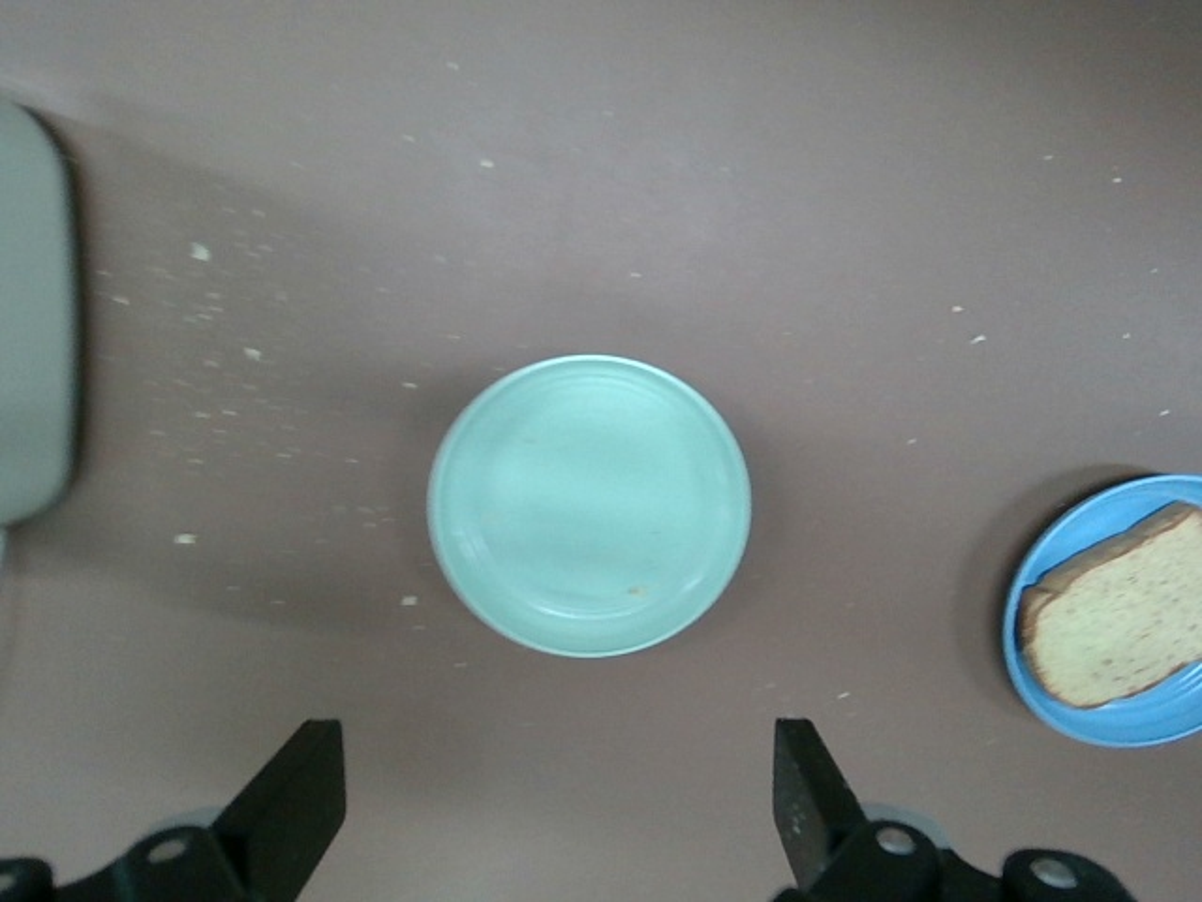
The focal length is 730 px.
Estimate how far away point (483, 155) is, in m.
0.429
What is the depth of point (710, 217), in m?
0.441
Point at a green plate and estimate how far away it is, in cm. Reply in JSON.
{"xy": [590, 489], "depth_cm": 47.5}
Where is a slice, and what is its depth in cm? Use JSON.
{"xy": [1112, 619], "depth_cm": 49.0}
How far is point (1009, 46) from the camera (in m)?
0.424
